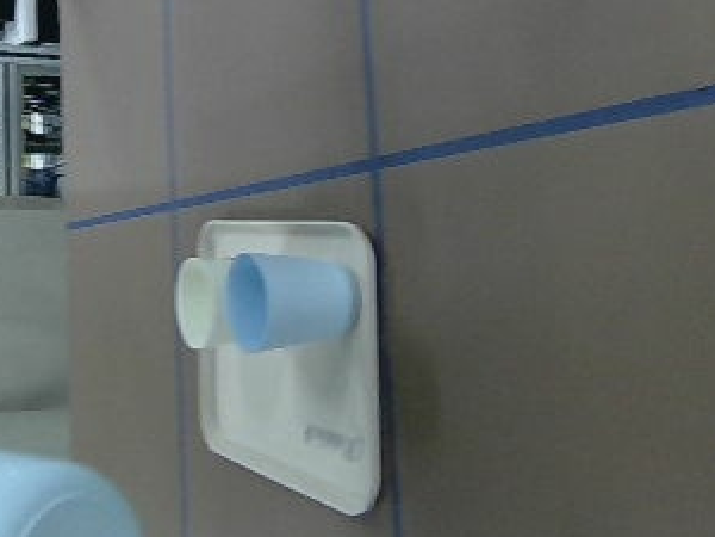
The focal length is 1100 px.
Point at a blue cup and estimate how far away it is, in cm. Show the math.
Location: (289, 301)
Edges: (225, 303), (358, 303)
Size in the image = 358 − 225 = 133 px
True size ≈ 10.4 cm
Distance from the camera = focal length × true size ÷ size in the image = 1100 × 10.4 ÷ 133 = 86.0 cm
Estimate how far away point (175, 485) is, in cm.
116.6
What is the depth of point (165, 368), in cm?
120.3
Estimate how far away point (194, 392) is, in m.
1.128
